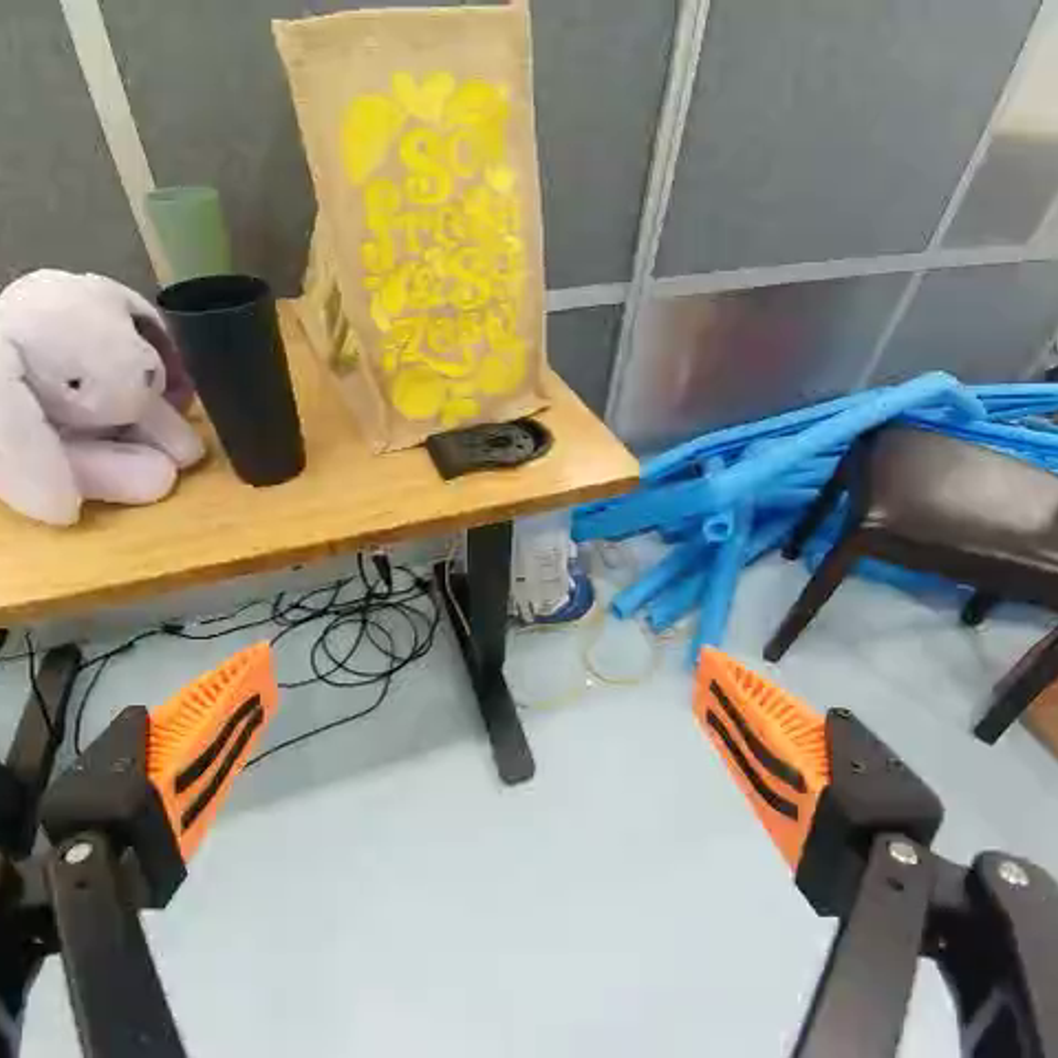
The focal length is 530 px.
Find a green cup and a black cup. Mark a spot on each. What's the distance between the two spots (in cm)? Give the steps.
Green cup: pixel (190, 234), depth ≈ 67.1 cm
Black cup: pixel (239, 378), depth ≈ 43.7 cm
Gap in the image plane ≈ 31.5 cm
Depth gap = 67.1 - 43.7 = 23.4 cm
Total distance = √(gap in the image plane² + depth gap²) = √(31.5² + 23.4²) = 39.2 cm
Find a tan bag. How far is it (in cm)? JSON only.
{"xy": [435, 252], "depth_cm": 47.5}
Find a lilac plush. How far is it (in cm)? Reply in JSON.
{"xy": [42, 402], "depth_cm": 41.6}
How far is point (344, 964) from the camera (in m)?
0.814
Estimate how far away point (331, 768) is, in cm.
103.2
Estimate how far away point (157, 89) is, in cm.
69.4
